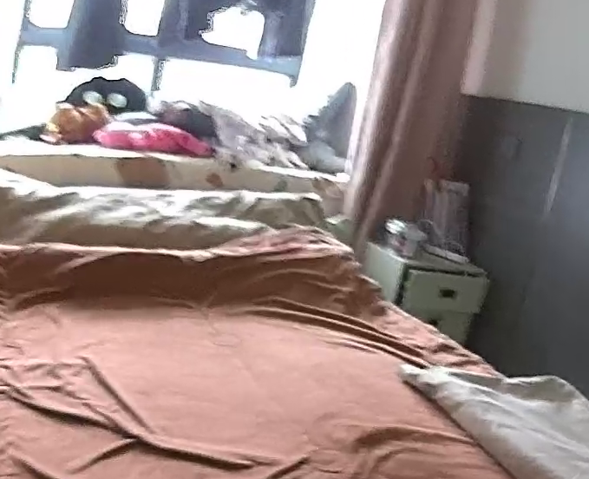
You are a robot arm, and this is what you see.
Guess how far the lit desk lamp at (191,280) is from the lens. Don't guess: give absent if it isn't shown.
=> absent
